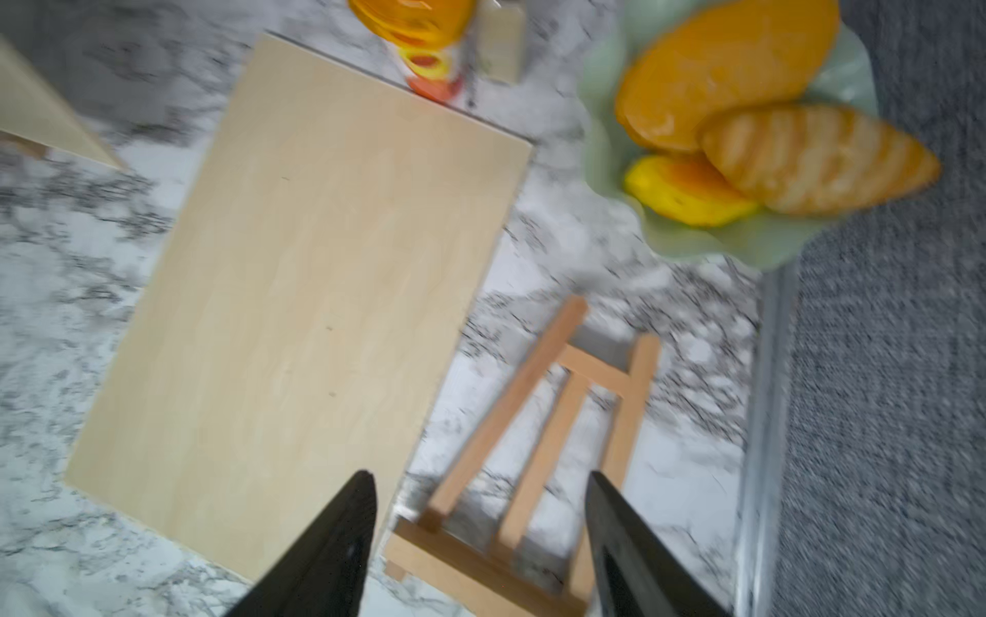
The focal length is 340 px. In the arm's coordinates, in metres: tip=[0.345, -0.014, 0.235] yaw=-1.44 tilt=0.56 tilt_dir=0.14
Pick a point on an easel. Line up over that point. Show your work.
Easel: pixel (548, 444)
Where the gripper would land: (483, 382)
Gap right in the image: about 0.057 m
Gap up in the image: about -0.049 m
Image right, in the arm's axes = (cos(yaw), sin(yaw)) = (cos(-1.44), sin(-1.44)) = (0.130, -0.991)
Image up, in the arm's axes = (-sin(yaw), cos(yaw)) = (0.991, 0.130)
Move = gap right * image right + gap up * image up = 0.057 * (0.130, -0.991) + (-0.049) * (0.991, 0.130) = (-0.041, -0.063) m
Target = tip + move = (0.345, -0.014) + (-0.041, -0.063) = (0.304, -0.077) m
Length of the move = sqrt((-0.041)^2 + (-0.063)^2) = 0.075 m
Lined up to begin with (within 0.02 m)? 0.075 >= 0.02, so no
